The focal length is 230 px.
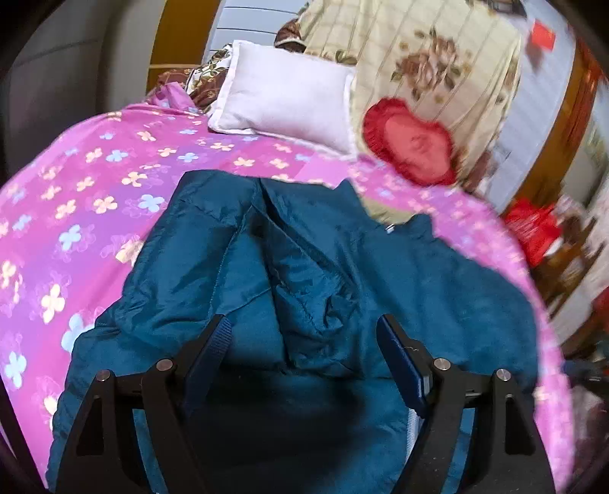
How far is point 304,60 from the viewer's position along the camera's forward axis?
0.536 meters

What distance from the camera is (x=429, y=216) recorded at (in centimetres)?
36.0

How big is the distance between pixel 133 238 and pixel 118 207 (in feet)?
0.237

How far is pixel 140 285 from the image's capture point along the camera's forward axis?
0.442 ft

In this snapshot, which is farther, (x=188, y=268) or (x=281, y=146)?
(x=281, y=146)

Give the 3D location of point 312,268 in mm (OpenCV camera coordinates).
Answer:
(5, 9, 161)

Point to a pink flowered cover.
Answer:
(95, 182)

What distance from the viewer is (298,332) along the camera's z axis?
5.82 inches

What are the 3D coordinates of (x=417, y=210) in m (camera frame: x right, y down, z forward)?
(0.266, -0.105, 0.502)

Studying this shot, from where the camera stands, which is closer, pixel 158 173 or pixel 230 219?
pixel 230 219

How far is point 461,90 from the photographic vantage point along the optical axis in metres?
0.603

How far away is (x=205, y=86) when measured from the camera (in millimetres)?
563

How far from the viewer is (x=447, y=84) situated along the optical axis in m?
0.610

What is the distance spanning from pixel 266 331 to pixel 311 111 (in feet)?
1.922

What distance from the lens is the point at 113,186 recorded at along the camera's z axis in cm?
25.0

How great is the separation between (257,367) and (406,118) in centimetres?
95.7

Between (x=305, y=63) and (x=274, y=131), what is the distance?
281 mm

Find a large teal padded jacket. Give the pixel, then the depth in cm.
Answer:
(305, 266), 16.1 cm

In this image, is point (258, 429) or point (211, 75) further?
point (211, 75)

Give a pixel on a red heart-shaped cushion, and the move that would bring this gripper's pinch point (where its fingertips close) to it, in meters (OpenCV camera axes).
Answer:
(411, 141), offset (0.404, -0.466, 0.614)

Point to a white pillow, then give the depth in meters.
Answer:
(289,91), 0.513 meters
